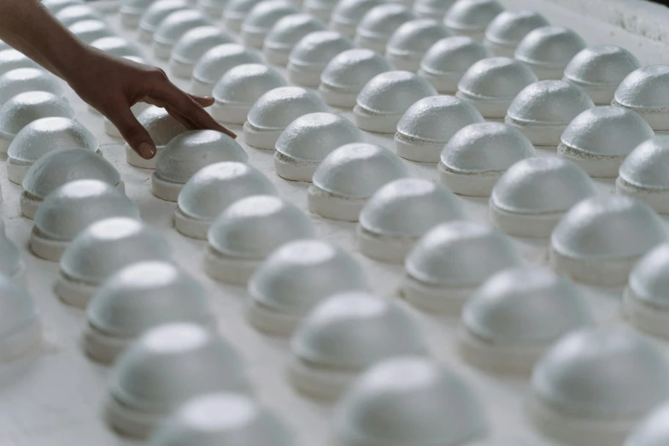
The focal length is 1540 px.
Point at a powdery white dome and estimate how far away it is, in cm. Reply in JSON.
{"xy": [169, 374], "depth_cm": 127.5}
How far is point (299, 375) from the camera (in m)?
1.323
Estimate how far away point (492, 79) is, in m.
1.863
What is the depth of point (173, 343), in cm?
128.6
